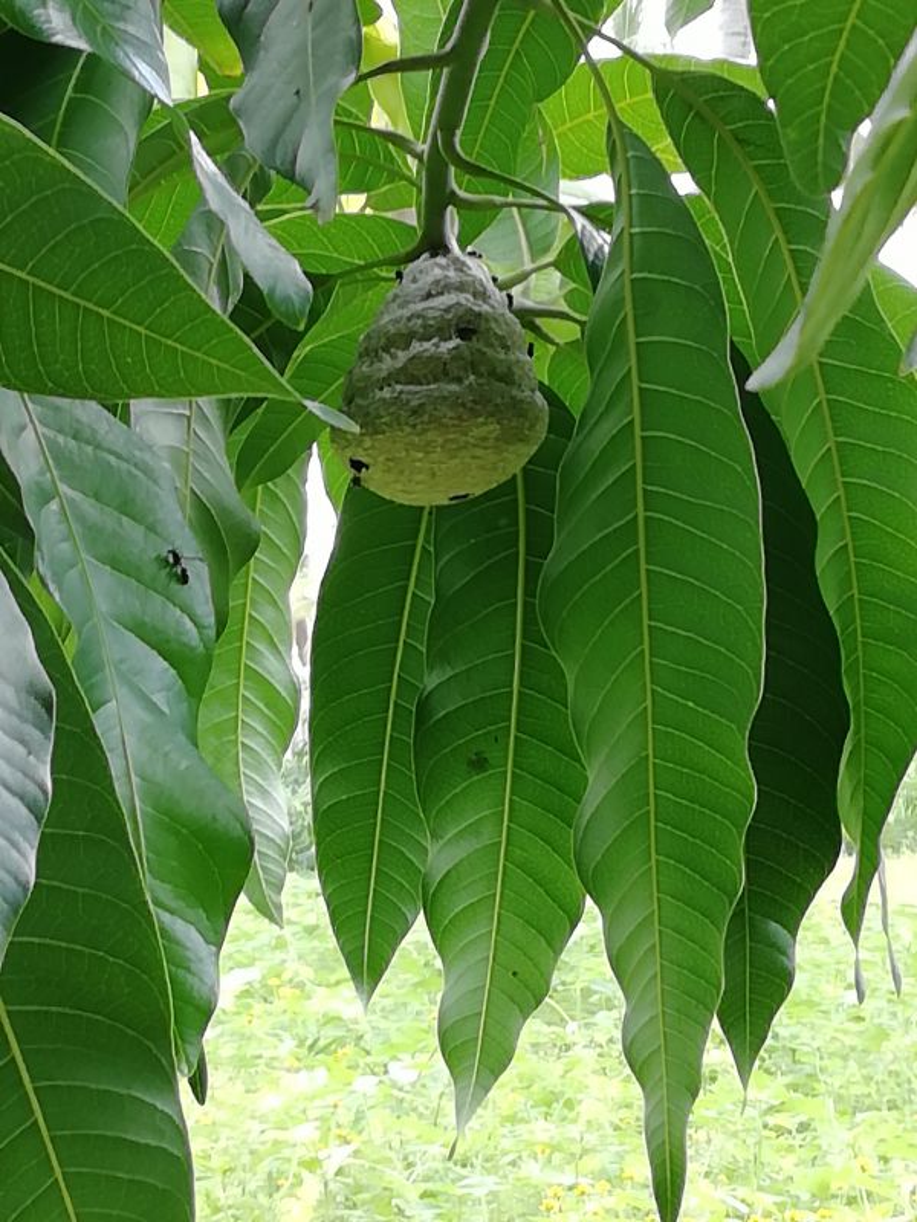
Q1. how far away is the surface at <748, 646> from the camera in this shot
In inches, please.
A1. Depth: 19.7 inches.

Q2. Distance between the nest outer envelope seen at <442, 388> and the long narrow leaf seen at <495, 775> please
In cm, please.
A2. I'd say 12.4 centimetres.

